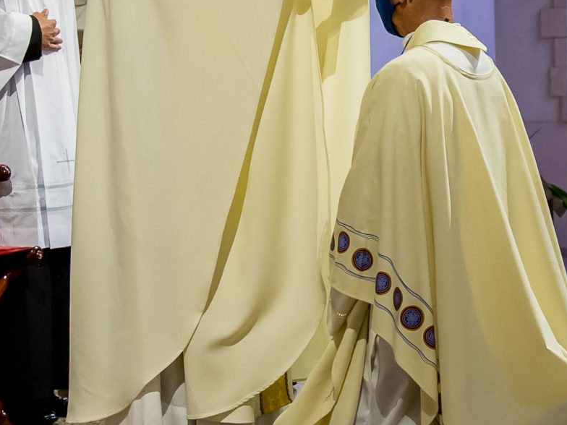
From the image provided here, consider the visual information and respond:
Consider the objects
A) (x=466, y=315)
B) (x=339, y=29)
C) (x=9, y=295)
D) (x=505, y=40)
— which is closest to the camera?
(x=466, y=315)

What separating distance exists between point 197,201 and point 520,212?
663mm

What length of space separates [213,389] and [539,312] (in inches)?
27.0

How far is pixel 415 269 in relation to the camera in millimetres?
2621

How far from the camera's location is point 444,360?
2585 millimetres

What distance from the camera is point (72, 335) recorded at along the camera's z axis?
113 inches

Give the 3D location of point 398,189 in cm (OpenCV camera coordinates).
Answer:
(22, -5, 262)

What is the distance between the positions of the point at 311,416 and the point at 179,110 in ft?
2.27

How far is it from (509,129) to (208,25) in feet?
2.18

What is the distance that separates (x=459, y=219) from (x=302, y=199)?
386mm

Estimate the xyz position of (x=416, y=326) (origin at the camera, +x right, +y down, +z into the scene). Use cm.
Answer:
(26, 22, 261)

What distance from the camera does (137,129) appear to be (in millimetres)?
2824

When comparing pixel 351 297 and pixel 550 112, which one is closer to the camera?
pixel 351 297

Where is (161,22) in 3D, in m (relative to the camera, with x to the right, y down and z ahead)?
(-0.26, -0.41, 2.84)

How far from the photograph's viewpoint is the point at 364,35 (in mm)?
3112

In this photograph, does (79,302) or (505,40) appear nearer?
(79,302)

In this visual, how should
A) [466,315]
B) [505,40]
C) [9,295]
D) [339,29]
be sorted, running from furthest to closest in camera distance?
1. [505,40]
2. [9,295]
3. [339,29]
4. [466,315]

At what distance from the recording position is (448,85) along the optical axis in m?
2.65

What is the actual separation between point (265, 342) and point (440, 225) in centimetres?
46

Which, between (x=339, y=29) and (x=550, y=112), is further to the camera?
(x=550, y=112)

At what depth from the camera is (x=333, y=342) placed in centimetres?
274

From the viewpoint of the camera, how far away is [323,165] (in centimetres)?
293

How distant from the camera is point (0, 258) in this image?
3.47m
